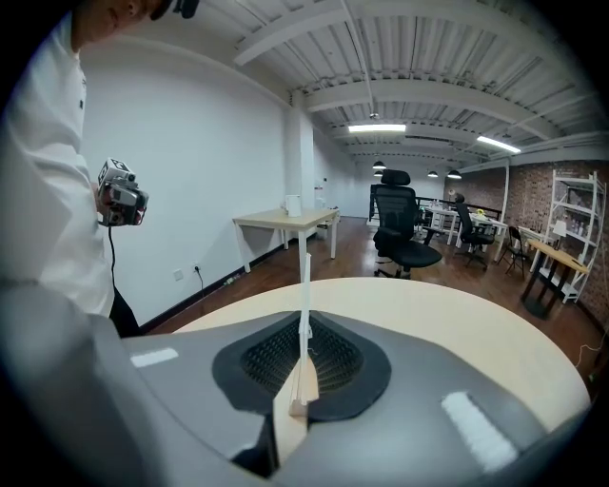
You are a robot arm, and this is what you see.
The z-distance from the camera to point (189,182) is 1.1 metres.
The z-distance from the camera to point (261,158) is 1.8 metres.
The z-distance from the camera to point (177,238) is 1.0 metres.
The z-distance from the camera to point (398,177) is 1.2 metres.
